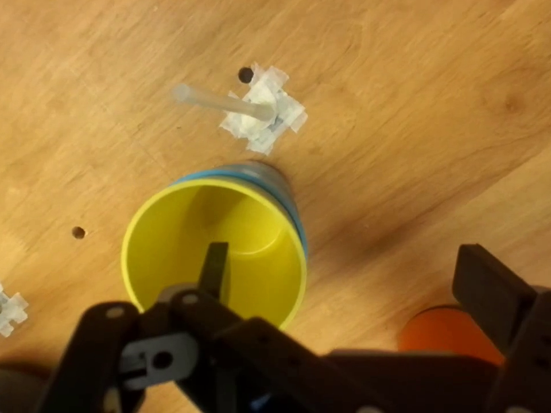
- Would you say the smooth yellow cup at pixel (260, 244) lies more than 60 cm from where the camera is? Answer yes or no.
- no
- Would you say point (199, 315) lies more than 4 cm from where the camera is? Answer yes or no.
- yes
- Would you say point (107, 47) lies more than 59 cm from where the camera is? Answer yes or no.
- no
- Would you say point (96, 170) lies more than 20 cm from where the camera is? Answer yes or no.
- yes
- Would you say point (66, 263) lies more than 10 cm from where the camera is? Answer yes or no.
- yes
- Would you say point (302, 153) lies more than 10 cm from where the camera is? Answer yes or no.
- yes
